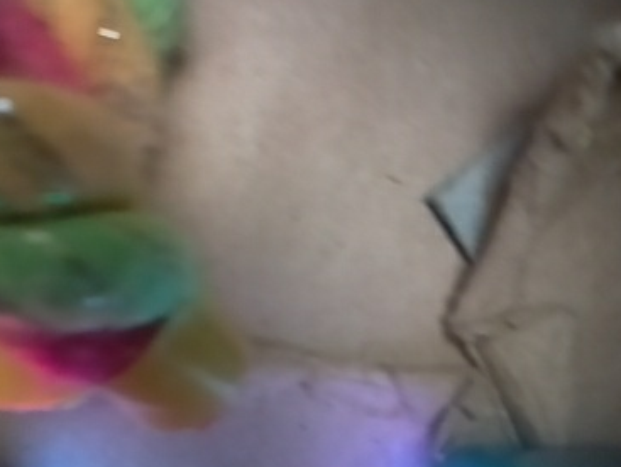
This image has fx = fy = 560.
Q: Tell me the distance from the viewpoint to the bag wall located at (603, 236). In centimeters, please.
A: 8.8 cm
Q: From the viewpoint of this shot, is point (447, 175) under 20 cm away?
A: yes
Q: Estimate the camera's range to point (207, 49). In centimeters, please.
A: 7.7 cm
